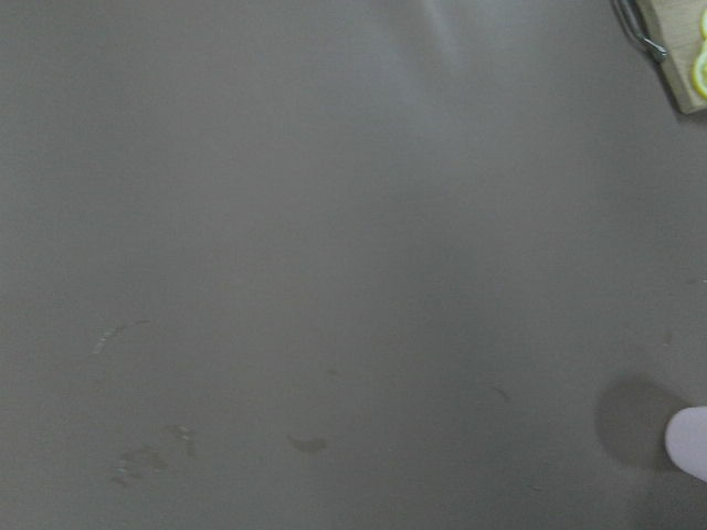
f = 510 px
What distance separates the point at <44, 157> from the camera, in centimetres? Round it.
41 cm

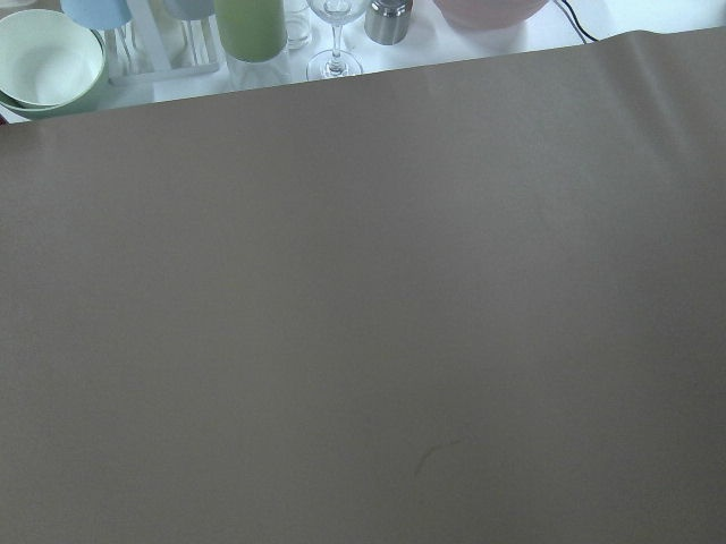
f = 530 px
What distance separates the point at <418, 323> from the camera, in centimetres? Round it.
46 cm

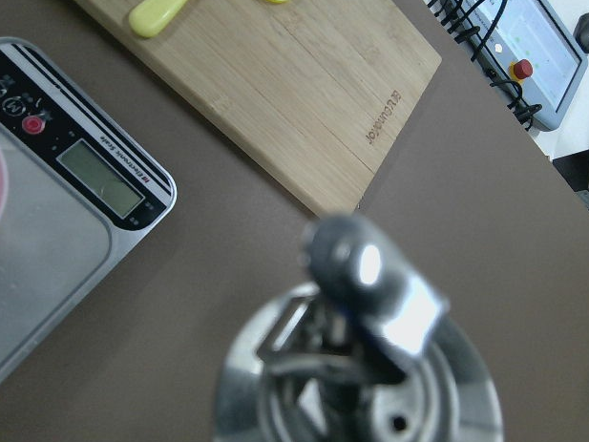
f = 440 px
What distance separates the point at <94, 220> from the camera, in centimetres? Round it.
27 cm

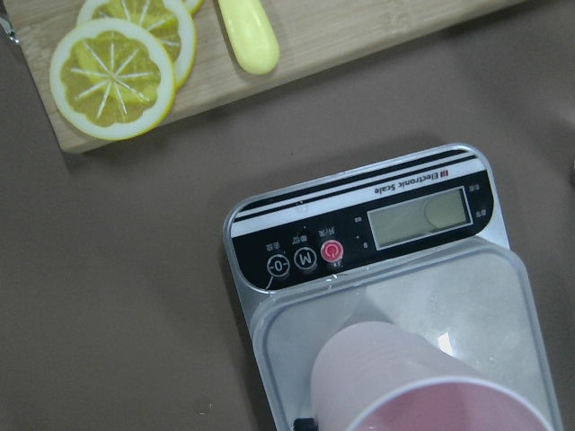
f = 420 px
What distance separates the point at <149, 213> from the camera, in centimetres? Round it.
23 cm

